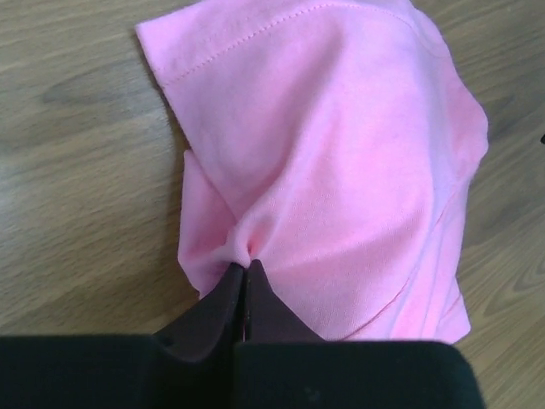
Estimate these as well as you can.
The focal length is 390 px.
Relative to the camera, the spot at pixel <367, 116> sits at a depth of 5.8 in.
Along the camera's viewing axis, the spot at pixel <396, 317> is 6.1 in out.
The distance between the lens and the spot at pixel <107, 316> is 6.0 in.
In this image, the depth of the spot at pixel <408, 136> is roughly 6.0 in.
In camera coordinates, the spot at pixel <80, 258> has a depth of 5.7 in.
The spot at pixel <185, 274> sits 6.5 in from the camera.
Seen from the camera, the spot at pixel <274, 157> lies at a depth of 5.7 in.
